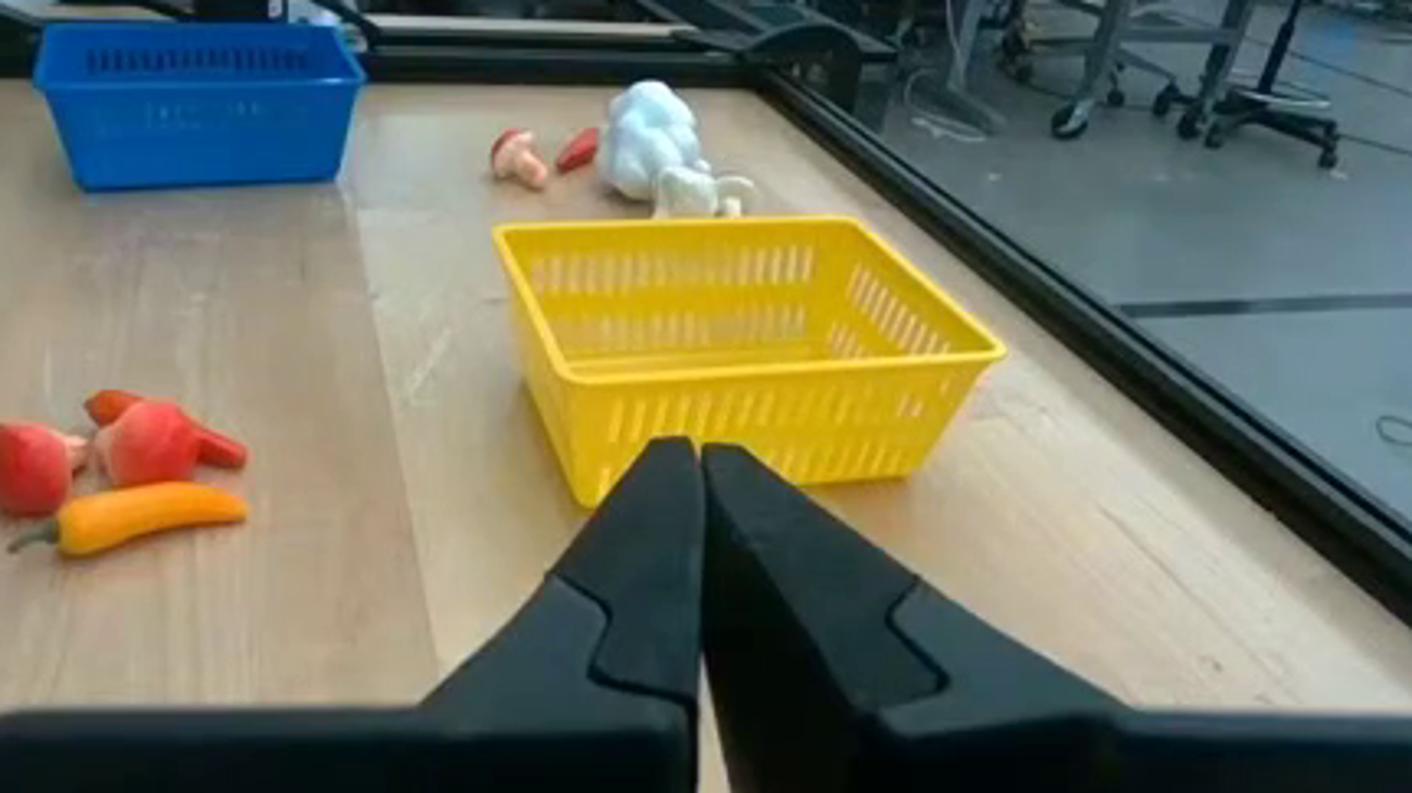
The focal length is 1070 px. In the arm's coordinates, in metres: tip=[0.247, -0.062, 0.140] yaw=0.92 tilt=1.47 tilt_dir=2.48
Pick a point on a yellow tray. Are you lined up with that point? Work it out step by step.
Yellow tray: at (751, 332)
Spot straight below the gripper: below the image
Offset right in the image ≈ 0.060 m
Offset up in the image ≈ 0.292 m
Image right, in the arm's axes = (cos(yaw), sin(yaw)) = (cos(0.92), sin(0.92)) = (0.606, 0.796)
Image up, in the arm's axes = (-sin(yaw), cos(yaw)) = (-0.796, 0.606)
Move = offset right * image right + offset up * image up = 0.060 * (0.606, 0.796) + 0.292 * (-0.796, 0.606) = (-0.196, 0.225) m
Target = tip + move = (0.247, -0.062) + (-0.196, 0.225) = (0.051, 0.163) m
Length of the move = sqrt((-0.196)^2 + 0.225^2) = 0.298 m
Lined up (within 0.02 m)? 0.298 >= 0.02, so no
